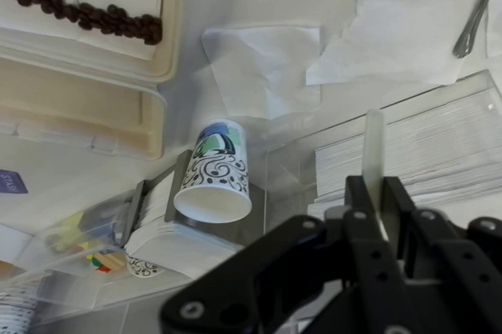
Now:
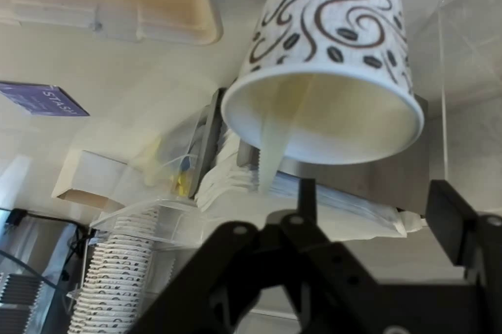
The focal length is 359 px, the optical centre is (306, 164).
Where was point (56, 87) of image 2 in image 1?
[14, 172]
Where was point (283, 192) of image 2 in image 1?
[190, 235]
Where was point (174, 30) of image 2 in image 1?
[135, 152]
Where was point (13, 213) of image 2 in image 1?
out of view
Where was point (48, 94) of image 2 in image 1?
[5, 176]
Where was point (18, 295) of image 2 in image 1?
out of view
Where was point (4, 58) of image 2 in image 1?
out of view
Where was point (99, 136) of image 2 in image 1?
[23, 209]
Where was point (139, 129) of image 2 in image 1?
[65, 205]
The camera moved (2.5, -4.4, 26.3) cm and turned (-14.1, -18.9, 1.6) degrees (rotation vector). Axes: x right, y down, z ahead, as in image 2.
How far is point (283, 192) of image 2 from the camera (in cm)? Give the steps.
In image 1: (190, 235)
Lens distortion: small
Without the rotation = (190, 235) rotated by (14.1, 18.9, -1.6) degrees = (314, 145)
Shift in y = 145 − 192 = -47 px
Pixels from centre = 145 − 164 = -19 px
Depth = (focal length × move down − pixels from centre × move ahead) ÷ shift = (359 × (-4.4) − (-19) × 26.3) ÷ (-47) = (-1579.6 − (-499.7)) ÷ (-47) = -1079.9 ÷ (-47) = 23.0 cm
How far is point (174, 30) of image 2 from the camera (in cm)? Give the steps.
In image 1: (135, 152)
Lens distortion: small
Without the rotation = (135, 152) rotated by (14.1, 18.9, -1.6) degrees = (260, 69)
Shift in x = 260 − 174 = 86 px
Pixels from centre = 260 − 306 = -46 px
Depth = (focal length × move right − pixels from centre × move ahead) ÷ shift = (359 × 2.5 − (-46) × 26.3) ÷ 86 = (897.5 − (-1209.8)) ÷ 86 = 2107.3 ÷ 86 = 24.5 cm
